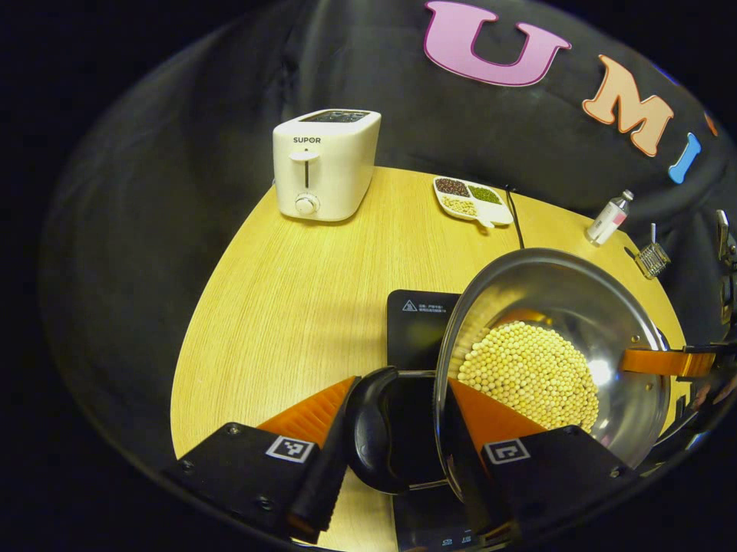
Looking through the camera, the table at (296, 307) is about 28.4 centimeters away.
The distance from the camera to pixel (340, 188) exceeds that to the pot at (550, 345) by 14.2 centimeters.
The depth of pixel (376, 248) minus the depth of pixel (543, 251) comes out to 19.5 centimeters.
In this image, the depth of the black induction cooktop at (415, 326) is roughly 22.1 centimeters.
Measured from the camera, pixel (293, 338) is 25.8 centimeters away.
The camera sees pixel (562, 341) at a depth of 18.1 centimeters.
The picture puts pixel (444, 444) at a depth of 8.4 centimeters.
Measured point to point, the table at (296, 307) and the pot at (550, 345) are 28.0 centimeters apart.
